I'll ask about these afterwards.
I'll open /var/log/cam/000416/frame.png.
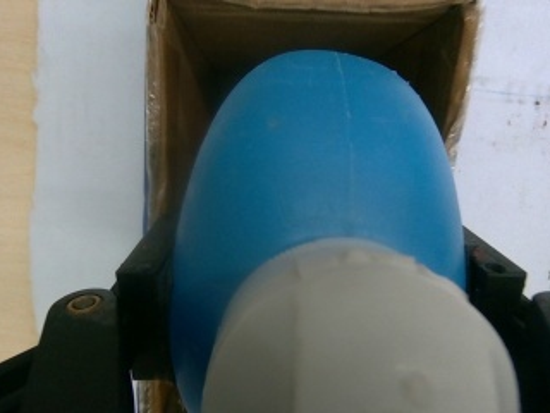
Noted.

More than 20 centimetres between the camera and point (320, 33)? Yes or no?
no

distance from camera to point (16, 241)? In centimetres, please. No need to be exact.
30

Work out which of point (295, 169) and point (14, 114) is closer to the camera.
point (295, 169)

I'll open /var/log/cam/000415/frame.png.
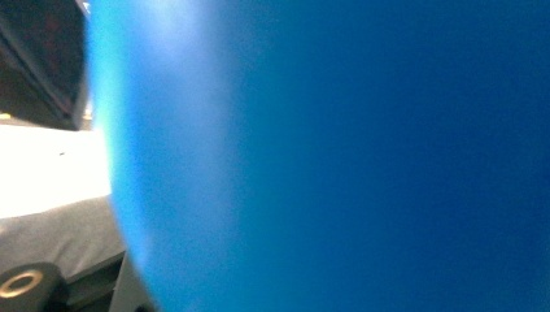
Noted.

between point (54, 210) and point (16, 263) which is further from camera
point (54, 210)

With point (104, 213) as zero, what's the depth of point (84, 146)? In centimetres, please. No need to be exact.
63

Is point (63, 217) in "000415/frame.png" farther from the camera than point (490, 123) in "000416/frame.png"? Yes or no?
yes

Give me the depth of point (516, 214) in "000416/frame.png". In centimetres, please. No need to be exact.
30

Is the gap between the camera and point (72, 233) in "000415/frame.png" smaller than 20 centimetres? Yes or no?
no

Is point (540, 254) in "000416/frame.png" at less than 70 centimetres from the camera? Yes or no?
yes

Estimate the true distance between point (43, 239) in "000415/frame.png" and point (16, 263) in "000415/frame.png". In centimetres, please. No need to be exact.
3

